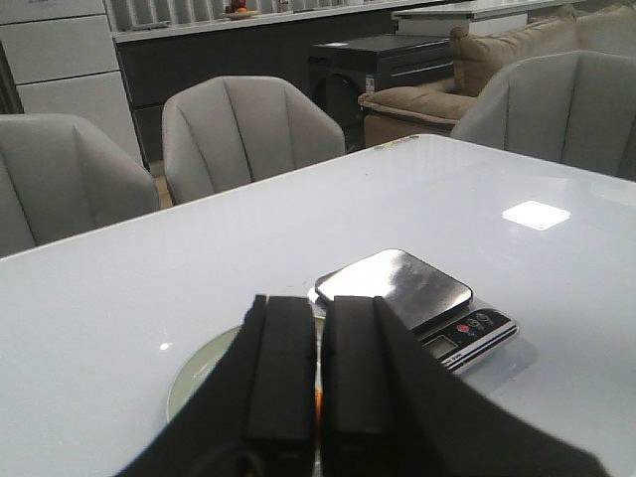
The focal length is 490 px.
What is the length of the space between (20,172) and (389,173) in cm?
77.5

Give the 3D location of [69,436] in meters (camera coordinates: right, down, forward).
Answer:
(-0.229, 0.202, 0.451)

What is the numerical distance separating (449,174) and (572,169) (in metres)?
0.22

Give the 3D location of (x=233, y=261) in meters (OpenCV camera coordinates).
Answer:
(-0.126, 0.067, 0.716)

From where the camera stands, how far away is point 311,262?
693 millimetres

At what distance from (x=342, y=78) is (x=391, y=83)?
27.8 centimetres

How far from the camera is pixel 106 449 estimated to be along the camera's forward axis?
43.4 cm

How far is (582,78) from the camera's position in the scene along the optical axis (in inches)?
45.11

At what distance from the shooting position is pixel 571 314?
1.780 feet

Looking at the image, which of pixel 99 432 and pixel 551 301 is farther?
pixel 551 301

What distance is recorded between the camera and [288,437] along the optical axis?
0.236ft

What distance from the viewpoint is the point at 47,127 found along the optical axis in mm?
1060

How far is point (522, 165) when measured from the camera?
3.153 ft

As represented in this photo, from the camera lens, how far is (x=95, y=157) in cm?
106.4

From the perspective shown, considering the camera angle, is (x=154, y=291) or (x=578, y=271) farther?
(x=154, y=291)

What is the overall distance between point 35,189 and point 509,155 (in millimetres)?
1003

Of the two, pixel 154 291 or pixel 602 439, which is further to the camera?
pixel 154 291

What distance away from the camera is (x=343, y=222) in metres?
0.81

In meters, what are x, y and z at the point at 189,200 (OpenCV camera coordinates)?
(-0.303, -0.038, 1.140)

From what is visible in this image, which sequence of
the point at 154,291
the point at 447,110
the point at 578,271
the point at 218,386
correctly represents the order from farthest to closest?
the point at 447,110
the point at 154,291
the point at 578,271
the point at 218,386

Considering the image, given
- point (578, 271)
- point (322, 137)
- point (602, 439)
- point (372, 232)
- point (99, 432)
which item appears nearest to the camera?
point (602, 439)

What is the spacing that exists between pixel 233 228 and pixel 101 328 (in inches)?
10.91

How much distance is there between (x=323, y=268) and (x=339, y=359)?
1.912 feet
